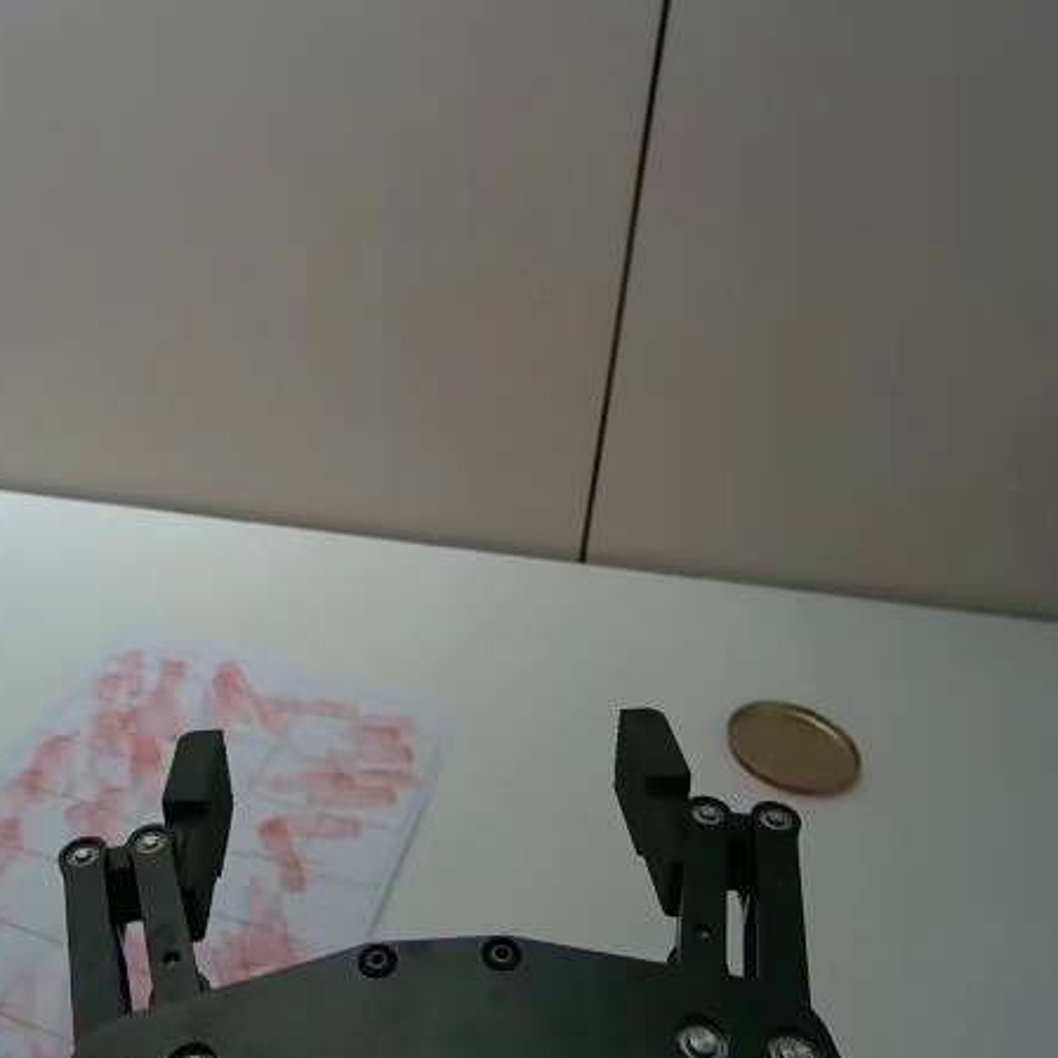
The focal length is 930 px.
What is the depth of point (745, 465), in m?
0.581
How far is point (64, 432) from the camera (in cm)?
65.3
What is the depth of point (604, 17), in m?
0.476
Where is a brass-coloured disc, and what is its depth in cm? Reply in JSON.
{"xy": [790, 745], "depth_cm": 48.1}
